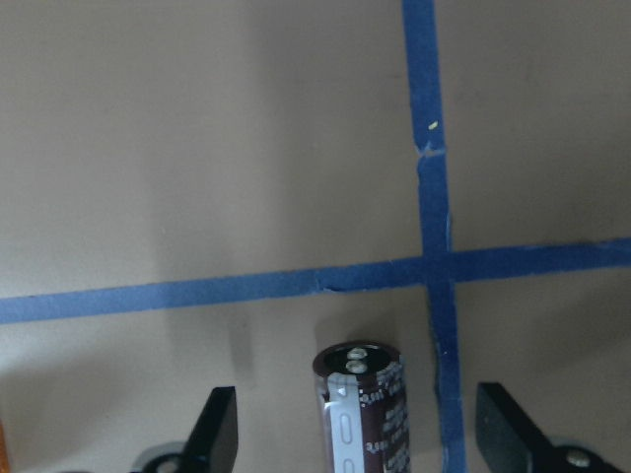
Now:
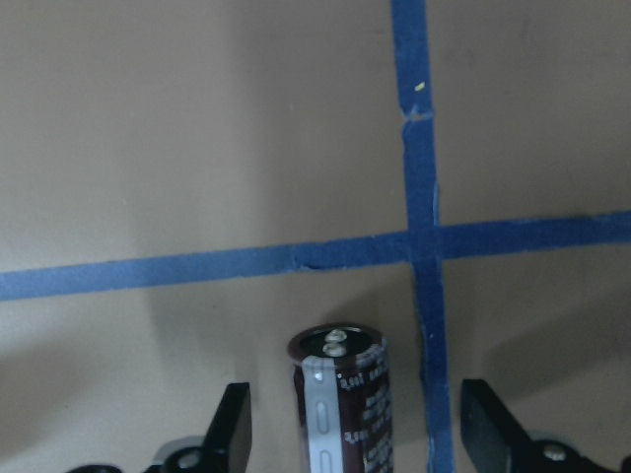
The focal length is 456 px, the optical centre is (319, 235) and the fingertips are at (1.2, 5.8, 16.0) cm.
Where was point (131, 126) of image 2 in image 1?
[170, 162]
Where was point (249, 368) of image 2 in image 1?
[276, 382]
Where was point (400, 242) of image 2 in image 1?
[416, 267]
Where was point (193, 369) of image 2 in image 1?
[225, 382]
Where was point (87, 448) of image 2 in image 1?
[125, 455]
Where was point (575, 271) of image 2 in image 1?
[579, 293]
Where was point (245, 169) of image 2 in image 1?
[272, 201]
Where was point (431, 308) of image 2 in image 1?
[445, 327]
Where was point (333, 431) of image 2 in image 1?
[356, 442]
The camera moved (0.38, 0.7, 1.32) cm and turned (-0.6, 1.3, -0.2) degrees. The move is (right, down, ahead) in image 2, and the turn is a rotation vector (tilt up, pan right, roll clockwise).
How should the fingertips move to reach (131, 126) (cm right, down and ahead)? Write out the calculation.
Same point in image 1: (170, 162)
Lens distortion: small
With the camera's turn undone = (170, 162) rotated by (0.6, -1.3, 0.2) degrees = (158, 156)
Parallax in y = 156 - 126 = 30 px
Pixels from centre = 156 - 235 = -79 px
Depth = (focal length × move down - pixels from centre × move ahead) / parallax = (456 × 0.7 - (-79) × 1.32) / 30 = (319.2 - (-104.28)) / 30 = 423.48 / 30 = 14.1 cm
Right of the camera = (x - centre x) × depth / focal length = (131 - 319) × 14.1 / 456 = -5.8 cm
Down from the camera = (y - centre y) × depth / focal length = (126 - 235) × 14.1 / 456 = -3.4 cm
Offset = (right, down, depth) - fingertips = (-5.8, -3.4, 14.1) - (1.2, 5.8, 16.0) = (-7.0, -9.2, -1.9) cm
Would the fingertips close on that exact spot? no
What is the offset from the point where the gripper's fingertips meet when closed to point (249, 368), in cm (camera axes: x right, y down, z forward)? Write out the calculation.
Same point in image 1: (276, 382)
Lens distortion: small
With the camera's turn undone = (276, 382) rotated by (0.6, -1.3, 0.2) degrees = (265, 377)
Parallax in x = 265 - 249 = 16 px
Pixels from centre = 265 - 319 = -54 px
Depth = (focal length × move right - pixels from centre × move ahead) / parallax = (456 × 0.38 - (-54) × 1.32) / 16 = (173.28 - (-71.28)) / 16 = 244.56 / 16 = 15.3 cm
Right of the camera = (x - centre x) × depth / focal length = (249 - 319) × 15.3 / 456 = -2.3 cm
Down from the camera = (y - centre y) × depth / focal length = (368 - 235) × 15.3 / 456 = 4.5 cm
Offset = (right, down, depth) - fingertips = (-2.3, 4.5, 15.3) - (1.2, 5.8, 16.0) = (-3.5, -1.3, -0.7) cm
Would the fingertips close on that exact spot? maybe
